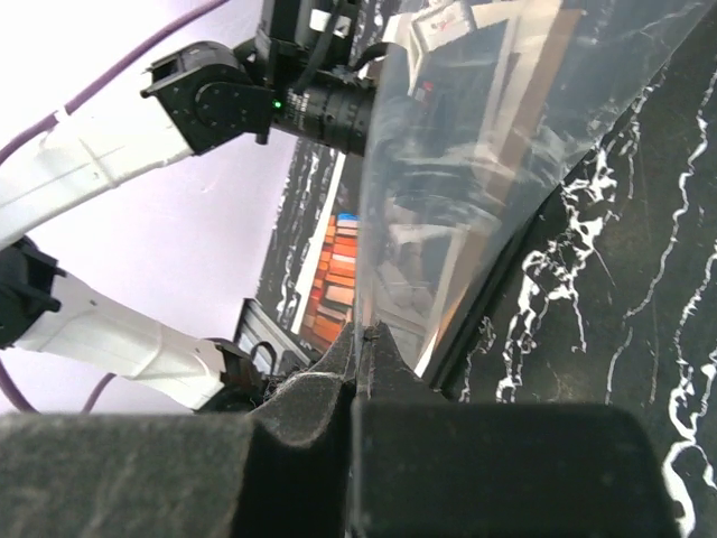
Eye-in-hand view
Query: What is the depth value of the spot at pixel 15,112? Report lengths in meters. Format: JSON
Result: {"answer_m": 0.680}
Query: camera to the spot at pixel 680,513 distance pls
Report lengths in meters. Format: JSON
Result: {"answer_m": 0.261}
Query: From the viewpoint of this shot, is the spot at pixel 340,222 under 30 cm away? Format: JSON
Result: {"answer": false}
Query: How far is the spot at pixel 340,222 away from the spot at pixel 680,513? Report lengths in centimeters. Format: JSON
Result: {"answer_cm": 49.8}
